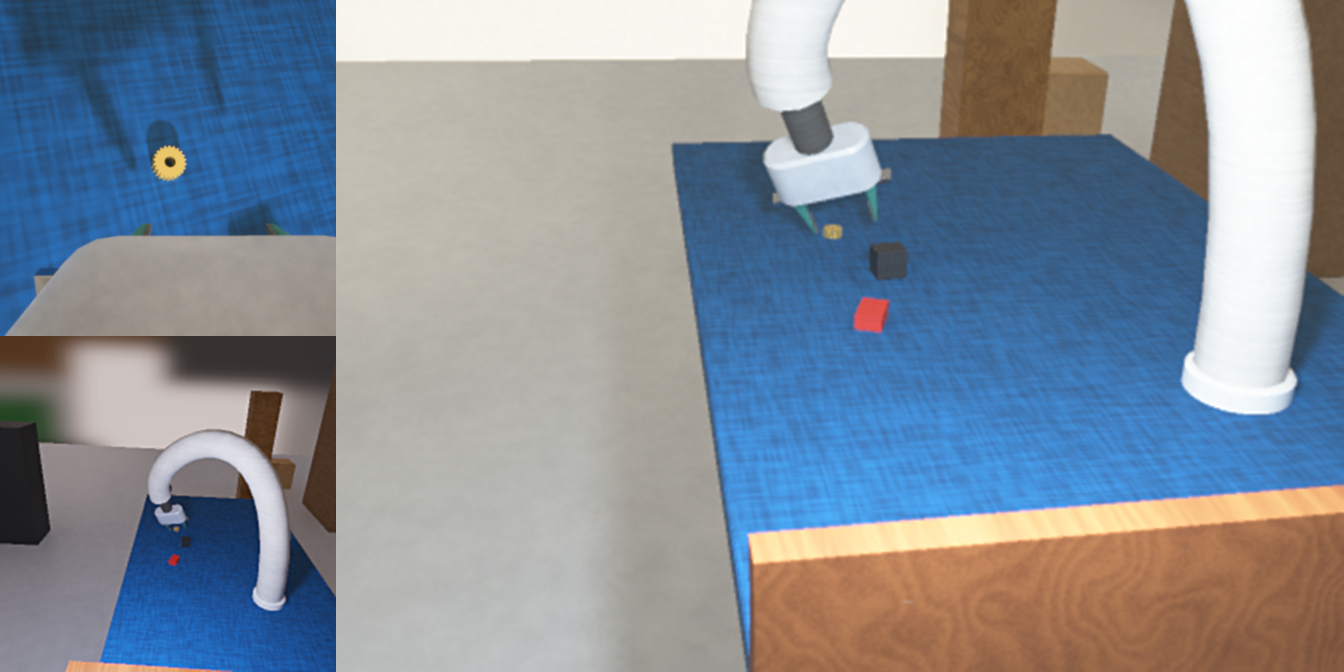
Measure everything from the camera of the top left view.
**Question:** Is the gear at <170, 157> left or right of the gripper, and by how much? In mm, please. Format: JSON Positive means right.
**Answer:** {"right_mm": -22}

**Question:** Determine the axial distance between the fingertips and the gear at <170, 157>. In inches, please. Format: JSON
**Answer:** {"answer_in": 1.2}

